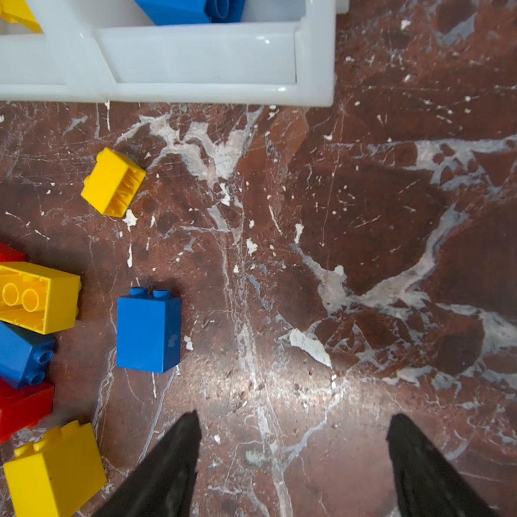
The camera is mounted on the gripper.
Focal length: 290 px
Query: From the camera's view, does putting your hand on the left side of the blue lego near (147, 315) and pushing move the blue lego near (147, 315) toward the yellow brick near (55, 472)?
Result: no
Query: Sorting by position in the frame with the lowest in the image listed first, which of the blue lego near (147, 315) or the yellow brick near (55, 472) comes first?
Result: the yellow brick
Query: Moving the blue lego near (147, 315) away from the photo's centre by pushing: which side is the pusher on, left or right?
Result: right
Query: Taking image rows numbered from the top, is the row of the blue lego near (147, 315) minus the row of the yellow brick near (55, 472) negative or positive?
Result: negative
